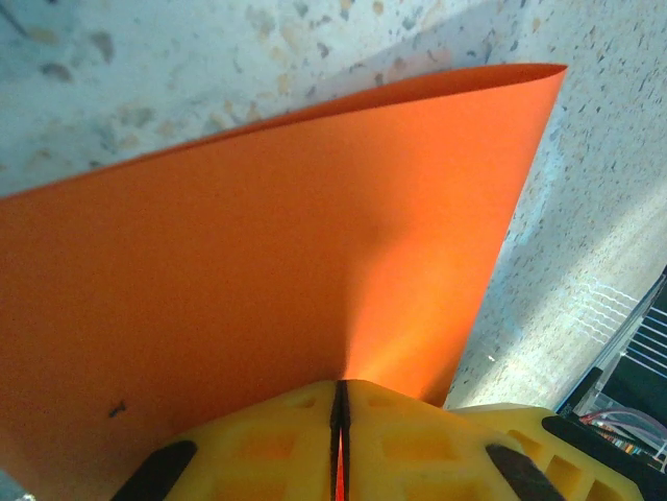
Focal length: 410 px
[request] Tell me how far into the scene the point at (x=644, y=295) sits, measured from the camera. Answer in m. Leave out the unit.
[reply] 0.498
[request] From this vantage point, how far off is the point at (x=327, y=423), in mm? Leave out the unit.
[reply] 68
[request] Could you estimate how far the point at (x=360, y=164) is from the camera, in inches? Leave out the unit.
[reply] 2.5
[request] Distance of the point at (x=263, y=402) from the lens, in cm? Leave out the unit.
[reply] 7.6
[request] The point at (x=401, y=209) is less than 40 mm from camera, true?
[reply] no
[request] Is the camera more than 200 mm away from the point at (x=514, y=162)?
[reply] no
